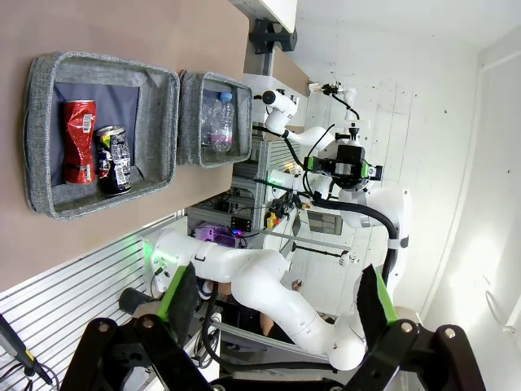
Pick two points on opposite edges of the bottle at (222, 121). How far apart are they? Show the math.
Actual size ≈ 18.1 cm
Endpoints: (219, 152), (225, 92)
Apparent size = √((225 - 219)² + (152 - 92)²) = 60 px
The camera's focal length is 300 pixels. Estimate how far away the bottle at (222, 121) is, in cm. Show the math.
Depth = focal length × actual size / apparent size = 300 × 18.1 / 60 = 90.5 cm
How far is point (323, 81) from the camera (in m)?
3.362
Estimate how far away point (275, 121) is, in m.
1.411
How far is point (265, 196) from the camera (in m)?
1.951
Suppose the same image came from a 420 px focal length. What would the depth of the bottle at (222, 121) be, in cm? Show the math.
Depth = focal length × actual size / apparent size = 420 × 18.1 / 60 = 126.7 cm
